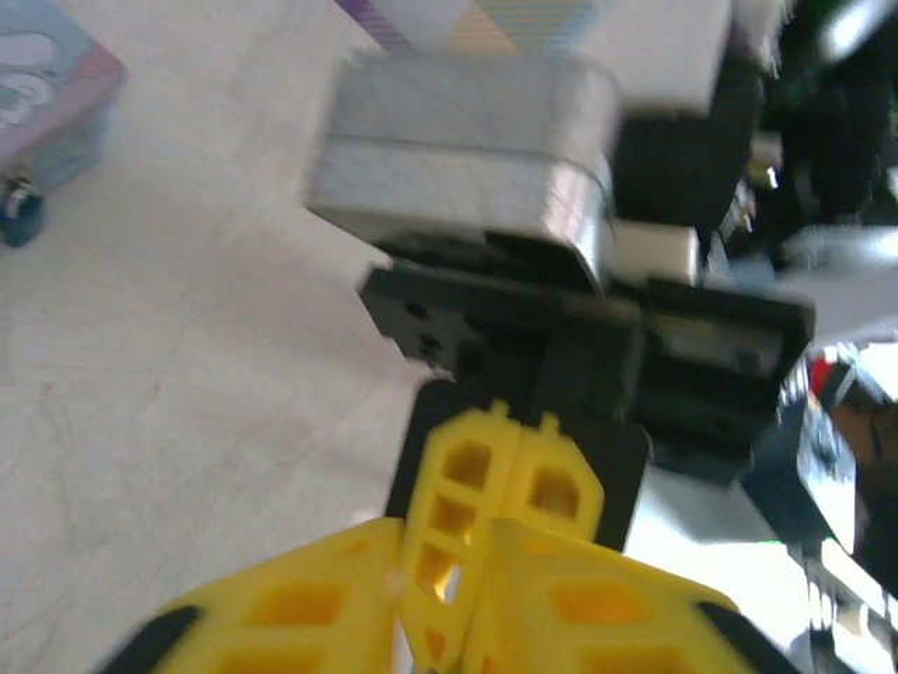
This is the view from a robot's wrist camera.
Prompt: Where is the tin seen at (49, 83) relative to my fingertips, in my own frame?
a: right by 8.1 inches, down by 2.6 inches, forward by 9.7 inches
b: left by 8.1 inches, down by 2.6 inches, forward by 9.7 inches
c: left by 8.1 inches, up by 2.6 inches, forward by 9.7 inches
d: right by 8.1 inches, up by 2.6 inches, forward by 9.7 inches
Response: c

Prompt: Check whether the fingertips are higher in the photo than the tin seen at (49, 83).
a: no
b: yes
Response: a

